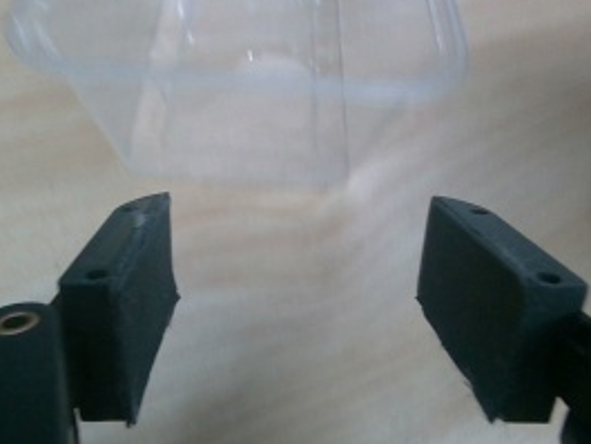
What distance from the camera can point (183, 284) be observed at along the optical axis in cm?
15.3

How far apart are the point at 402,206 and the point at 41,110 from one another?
0.471 feet

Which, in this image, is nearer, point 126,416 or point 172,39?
point 126,416

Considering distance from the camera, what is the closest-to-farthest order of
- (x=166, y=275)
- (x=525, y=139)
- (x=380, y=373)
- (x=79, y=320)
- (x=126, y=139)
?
(x=79, y=320) < (x=166, y=275) < (x=380, y=373) < (x=126, y=139) < (x=525, y=139)

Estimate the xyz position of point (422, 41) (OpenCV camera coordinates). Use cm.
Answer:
(5.8, -8.3, 22.8)

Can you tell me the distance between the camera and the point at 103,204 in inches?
6.45

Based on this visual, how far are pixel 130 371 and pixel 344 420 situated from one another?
0.270 ft

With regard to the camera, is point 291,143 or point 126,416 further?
point 291,143

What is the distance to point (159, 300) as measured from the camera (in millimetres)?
92

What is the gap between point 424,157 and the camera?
19.1cm

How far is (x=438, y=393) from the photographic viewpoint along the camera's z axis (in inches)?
5.77

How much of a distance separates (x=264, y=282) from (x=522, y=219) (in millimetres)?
97

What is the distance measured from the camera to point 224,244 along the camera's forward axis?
162 mm

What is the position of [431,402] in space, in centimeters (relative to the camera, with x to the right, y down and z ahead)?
(3.9, 5.3, 14.5)

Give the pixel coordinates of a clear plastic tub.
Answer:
(250, 50)

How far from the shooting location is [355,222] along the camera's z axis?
173mm

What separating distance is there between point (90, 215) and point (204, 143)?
0.163 feet

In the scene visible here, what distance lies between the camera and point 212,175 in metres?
0.175
